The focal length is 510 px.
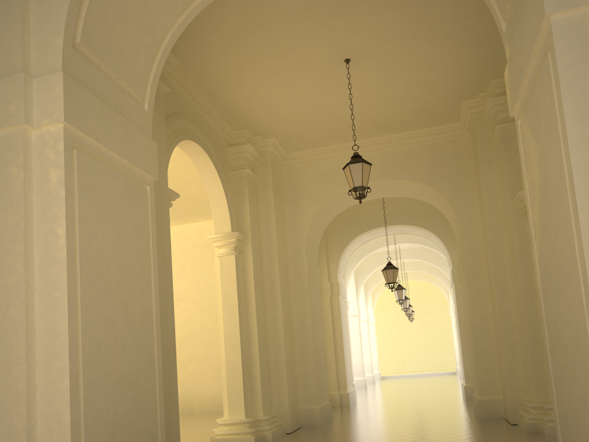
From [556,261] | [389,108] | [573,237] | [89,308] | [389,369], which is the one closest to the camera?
[573,237]

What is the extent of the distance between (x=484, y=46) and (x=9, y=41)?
24.5 ft

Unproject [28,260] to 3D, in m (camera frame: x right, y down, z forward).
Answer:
(-2.08, 0.30, 3.99)

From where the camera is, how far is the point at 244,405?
31.9 ft

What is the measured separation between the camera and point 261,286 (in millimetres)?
11079

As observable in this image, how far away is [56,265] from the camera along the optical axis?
3.98 m

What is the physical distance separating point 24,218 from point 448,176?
32.0 feet

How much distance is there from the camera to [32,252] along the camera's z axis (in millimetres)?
4052

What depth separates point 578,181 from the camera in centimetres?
316

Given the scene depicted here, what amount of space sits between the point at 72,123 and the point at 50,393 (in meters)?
2.17

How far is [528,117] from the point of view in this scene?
423cm

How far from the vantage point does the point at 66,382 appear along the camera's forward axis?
147 inches

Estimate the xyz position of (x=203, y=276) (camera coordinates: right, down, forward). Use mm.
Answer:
(-3199, 1954, 17813)

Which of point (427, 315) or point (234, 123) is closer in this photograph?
point (234, 123)

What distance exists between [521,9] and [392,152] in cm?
840

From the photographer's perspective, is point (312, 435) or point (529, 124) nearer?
point (529, 124)

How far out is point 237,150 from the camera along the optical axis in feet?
37.1

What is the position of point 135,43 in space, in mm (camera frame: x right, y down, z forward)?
(-1574, -1729, 5398)

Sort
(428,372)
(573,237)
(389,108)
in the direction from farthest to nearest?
(428,372)
(389,108)
(573,237)

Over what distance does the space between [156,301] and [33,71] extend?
7.48 feet

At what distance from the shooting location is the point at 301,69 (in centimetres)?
946

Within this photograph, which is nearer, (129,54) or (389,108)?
(129,54)

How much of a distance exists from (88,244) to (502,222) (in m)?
8.53
